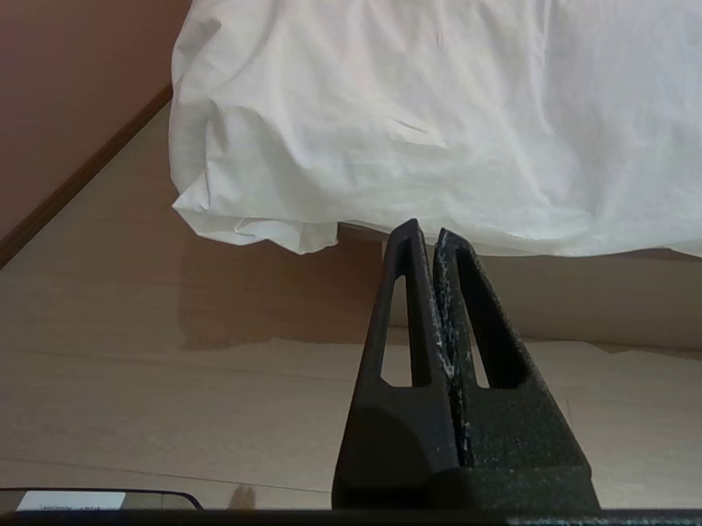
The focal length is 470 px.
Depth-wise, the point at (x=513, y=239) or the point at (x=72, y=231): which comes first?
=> The point at (x=513, y=239)
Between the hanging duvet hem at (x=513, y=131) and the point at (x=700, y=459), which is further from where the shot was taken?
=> The point at (x=700, y=459)
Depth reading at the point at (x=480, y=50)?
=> 49.2cm
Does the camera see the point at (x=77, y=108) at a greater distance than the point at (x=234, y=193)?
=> Yes
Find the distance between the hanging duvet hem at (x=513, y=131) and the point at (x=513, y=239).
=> 11.6cm
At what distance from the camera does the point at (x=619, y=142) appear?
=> 47.7cm
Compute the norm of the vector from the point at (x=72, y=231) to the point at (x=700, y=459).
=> 141.8cm
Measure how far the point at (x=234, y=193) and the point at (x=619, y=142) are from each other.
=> 40.1cm
